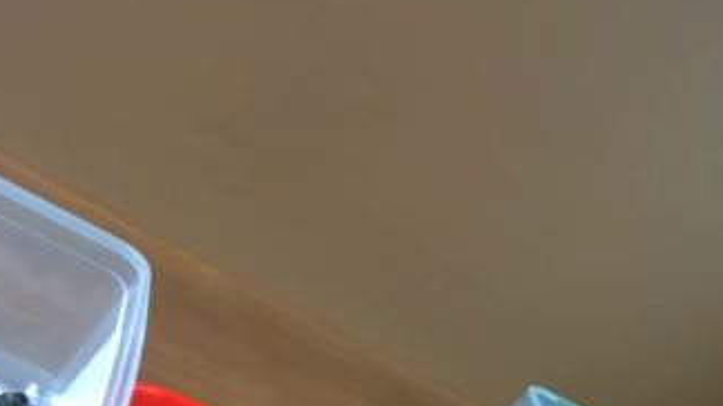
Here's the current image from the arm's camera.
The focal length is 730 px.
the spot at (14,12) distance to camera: 565 mm.
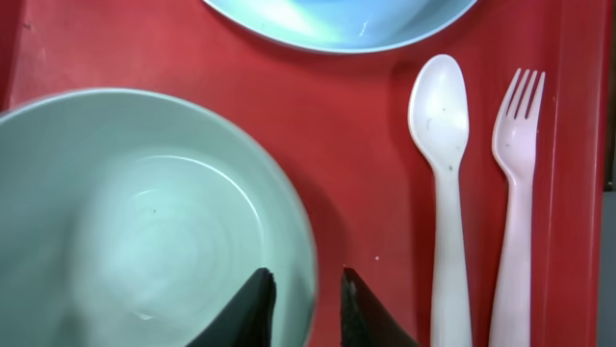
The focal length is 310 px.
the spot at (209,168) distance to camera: 120 mm.
